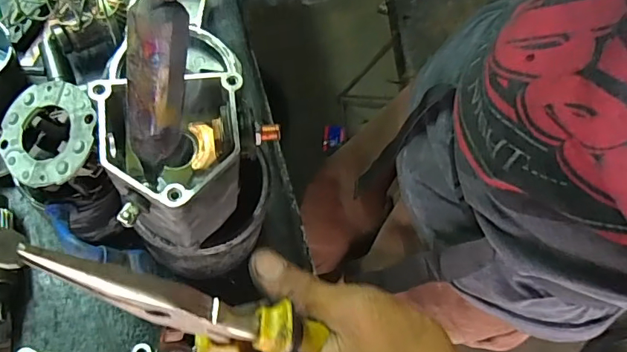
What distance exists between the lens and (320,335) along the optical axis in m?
0.212

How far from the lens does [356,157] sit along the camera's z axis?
702 millimetres

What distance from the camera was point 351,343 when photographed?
0.667 feet

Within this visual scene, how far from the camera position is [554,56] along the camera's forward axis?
0.996 ft

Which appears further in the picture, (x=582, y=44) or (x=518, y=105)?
(x=518, y=105)

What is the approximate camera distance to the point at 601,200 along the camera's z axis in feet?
0.989

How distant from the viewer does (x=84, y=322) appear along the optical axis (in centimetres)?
38.2

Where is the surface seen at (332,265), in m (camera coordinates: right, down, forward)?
(0.041, 0.218, 1.142)

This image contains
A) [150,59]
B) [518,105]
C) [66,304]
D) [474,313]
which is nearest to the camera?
[150,59]

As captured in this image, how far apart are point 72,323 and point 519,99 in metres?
0.387

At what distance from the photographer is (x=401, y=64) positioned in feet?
3.363

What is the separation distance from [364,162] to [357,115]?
855mm

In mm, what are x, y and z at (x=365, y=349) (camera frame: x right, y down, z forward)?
(22, 74, 202)

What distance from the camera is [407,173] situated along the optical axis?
49.8 centimetres

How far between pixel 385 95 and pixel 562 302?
1.196 metres

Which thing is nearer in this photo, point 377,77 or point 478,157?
point 478,157

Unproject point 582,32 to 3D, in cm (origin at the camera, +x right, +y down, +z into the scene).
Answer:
(14.5, -7.8, 28.5)

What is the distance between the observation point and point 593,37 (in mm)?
280

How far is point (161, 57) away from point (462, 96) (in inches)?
10.28

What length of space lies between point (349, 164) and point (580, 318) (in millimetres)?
384

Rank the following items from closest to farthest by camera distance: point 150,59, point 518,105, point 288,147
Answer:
1. point 150,59
2. point 518,105
3. point 288,147

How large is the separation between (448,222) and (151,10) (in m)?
0.352

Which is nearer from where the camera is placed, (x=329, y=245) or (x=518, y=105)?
(x=518, y=105)
